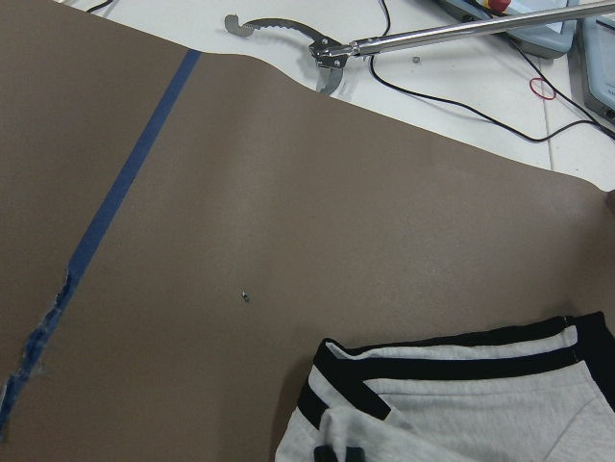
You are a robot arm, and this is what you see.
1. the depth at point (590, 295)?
0.327 m
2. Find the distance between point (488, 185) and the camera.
0.355 m
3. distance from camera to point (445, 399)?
0.261 m
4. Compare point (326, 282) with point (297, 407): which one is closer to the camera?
Point (297, 407)
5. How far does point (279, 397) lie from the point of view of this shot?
0.239 m
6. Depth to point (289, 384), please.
0.244 m
